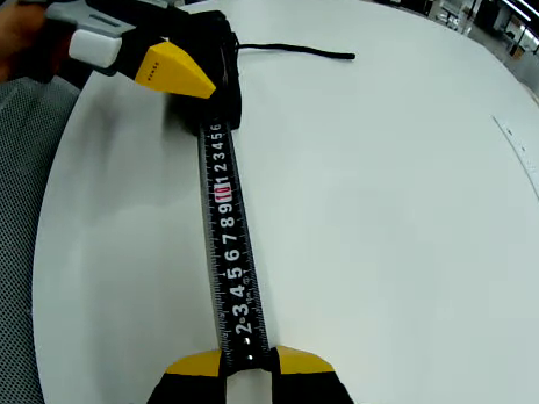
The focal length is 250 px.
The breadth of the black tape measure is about 23 millimeters.
